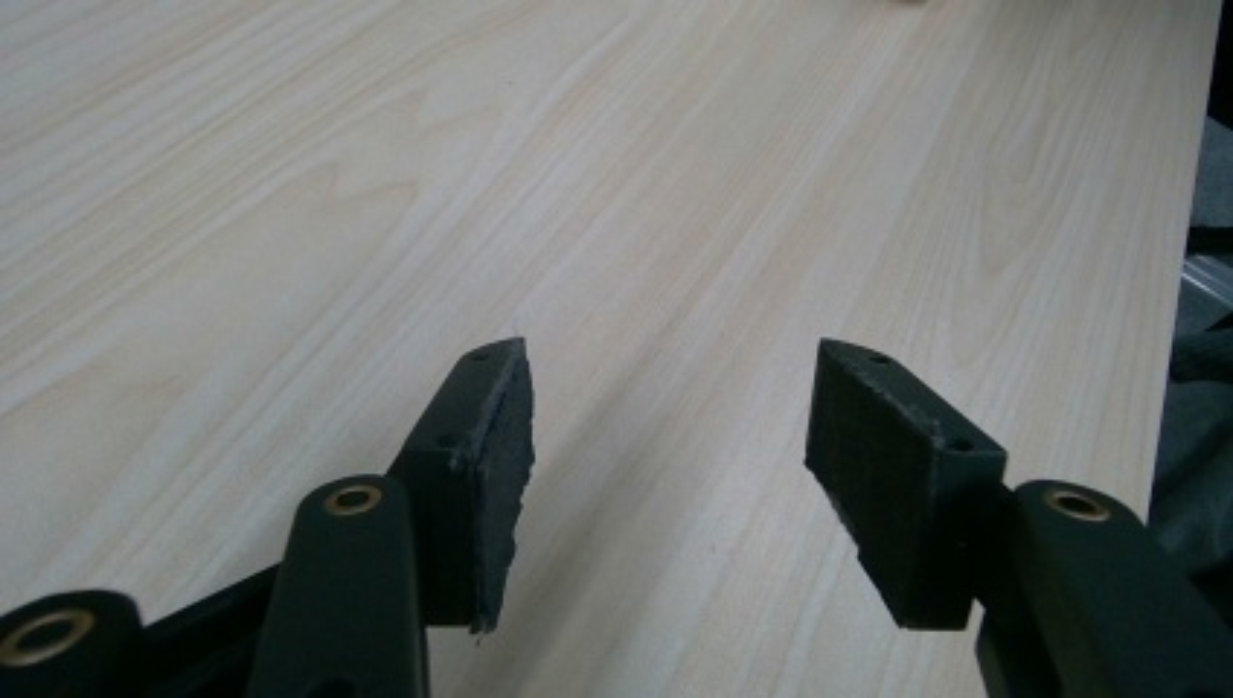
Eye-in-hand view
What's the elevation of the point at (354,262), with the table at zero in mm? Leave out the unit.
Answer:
0
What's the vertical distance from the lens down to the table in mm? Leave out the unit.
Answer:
156
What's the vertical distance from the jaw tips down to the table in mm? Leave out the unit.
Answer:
56
